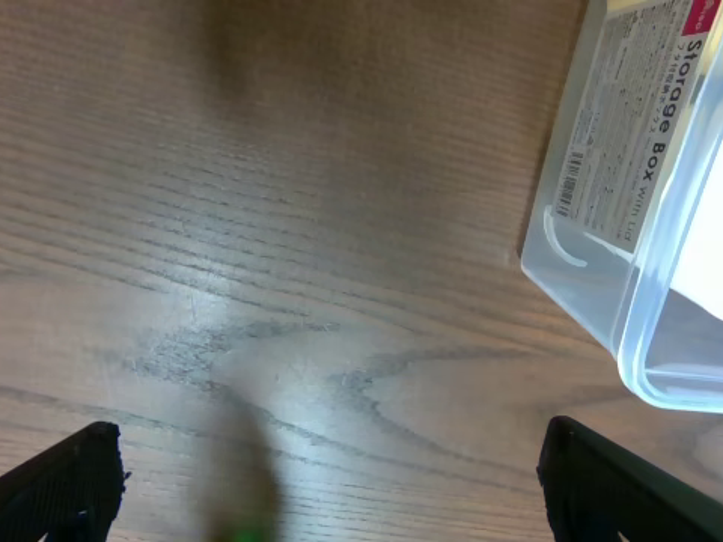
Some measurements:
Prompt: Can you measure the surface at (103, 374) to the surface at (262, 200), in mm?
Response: approximately 118mm

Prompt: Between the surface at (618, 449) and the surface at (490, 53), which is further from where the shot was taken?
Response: the surface at (490, 53)

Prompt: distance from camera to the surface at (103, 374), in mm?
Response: approximately 232mm

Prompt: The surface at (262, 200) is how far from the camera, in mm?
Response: approximately 219mm

